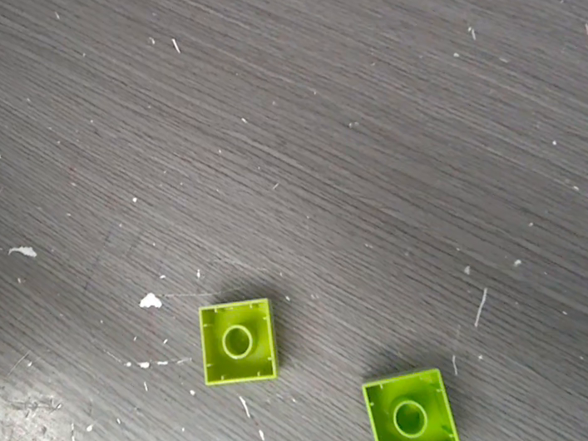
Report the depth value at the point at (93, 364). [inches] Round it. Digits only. 11
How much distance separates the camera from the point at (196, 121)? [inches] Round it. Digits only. 11
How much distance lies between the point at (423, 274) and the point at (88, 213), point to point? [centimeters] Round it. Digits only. 17
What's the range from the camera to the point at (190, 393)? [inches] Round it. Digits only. 11
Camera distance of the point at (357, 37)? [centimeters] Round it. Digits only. 29
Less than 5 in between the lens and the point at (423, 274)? No
